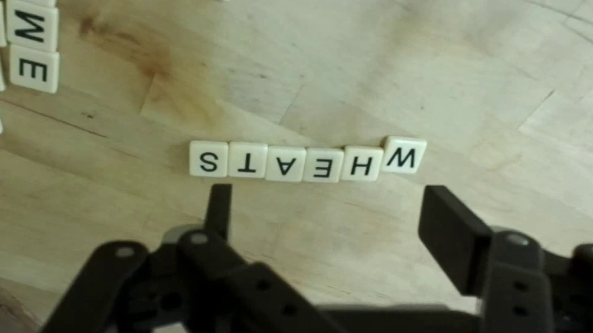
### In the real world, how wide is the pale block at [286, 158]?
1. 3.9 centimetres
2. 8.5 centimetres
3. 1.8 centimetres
3

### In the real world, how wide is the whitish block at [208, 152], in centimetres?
1.9 centimetres

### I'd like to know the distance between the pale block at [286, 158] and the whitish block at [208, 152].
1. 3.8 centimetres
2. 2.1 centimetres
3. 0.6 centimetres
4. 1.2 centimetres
1

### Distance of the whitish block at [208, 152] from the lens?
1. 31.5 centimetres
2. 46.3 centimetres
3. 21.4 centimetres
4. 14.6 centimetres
3

